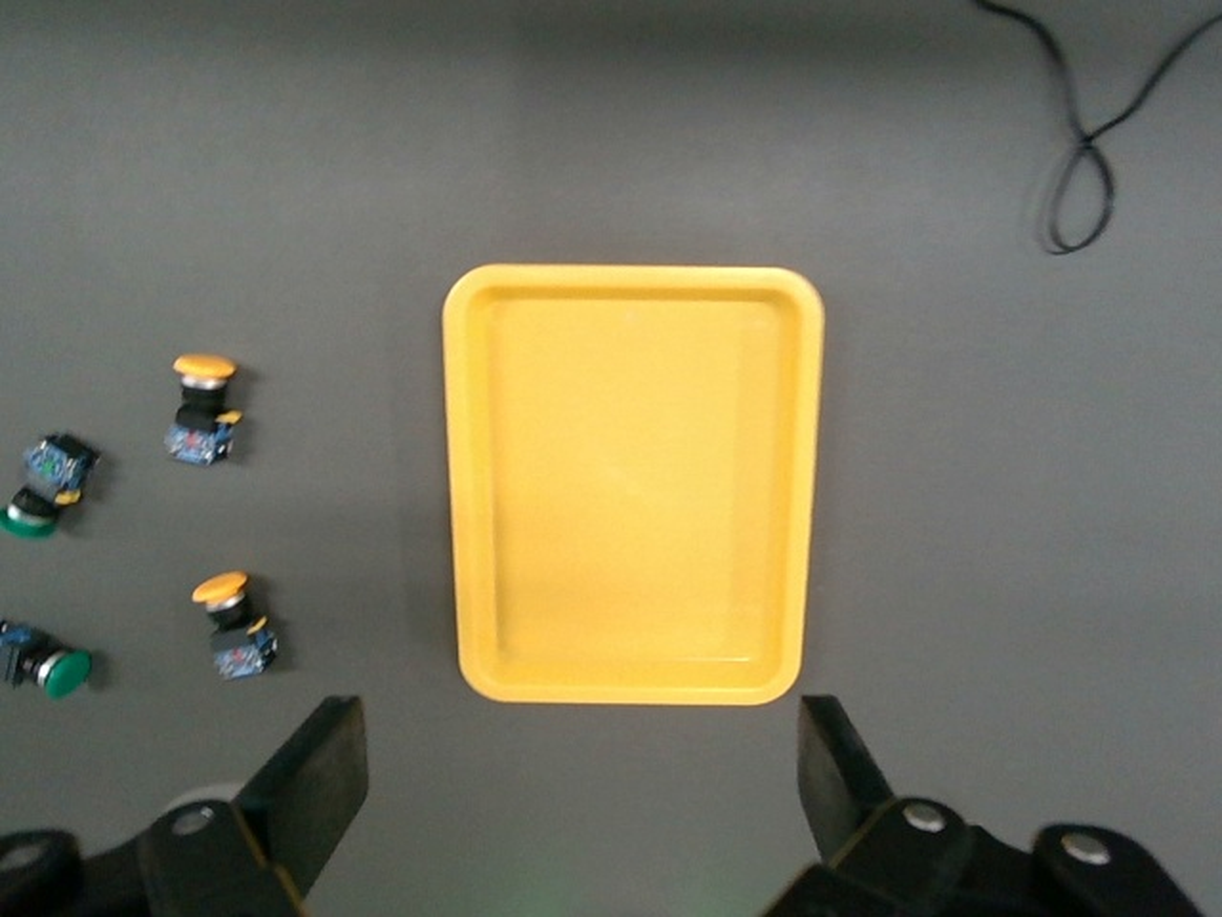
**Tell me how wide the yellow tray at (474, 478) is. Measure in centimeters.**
It measures about 27.1 cm.

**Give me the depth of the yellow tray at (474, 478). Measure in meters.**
It's 0.555 m away.

